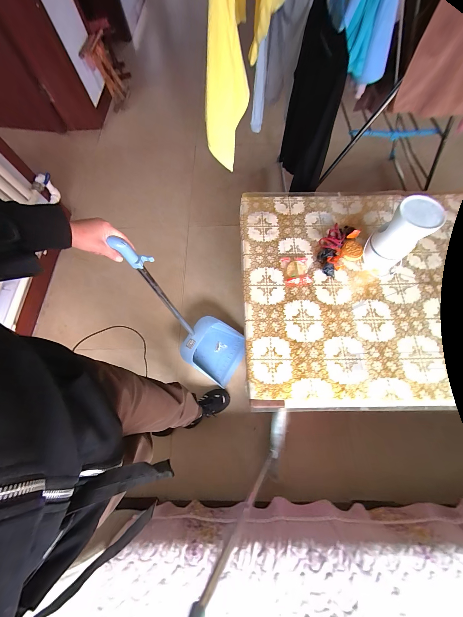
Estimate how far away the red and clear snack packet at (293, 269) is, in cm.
79.4
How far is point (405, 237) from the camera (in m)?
0.646
